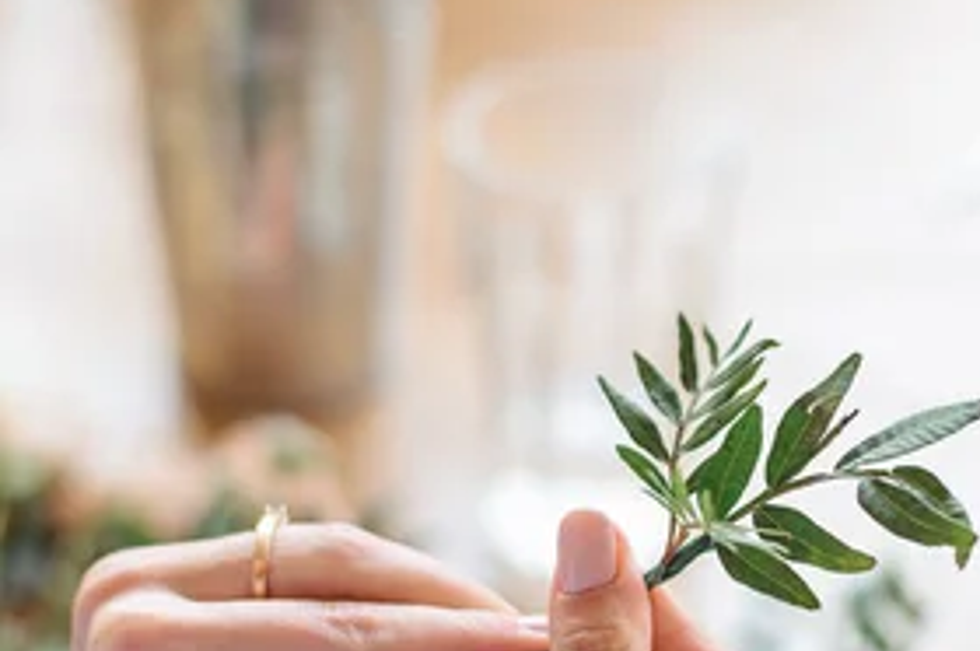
Judging from the image, the clear drinking glass near (579, 274) is about 18 centimetres long.
To fit around the clear drinking glass near (579, 274), the fingers should spread 8 centimetres.
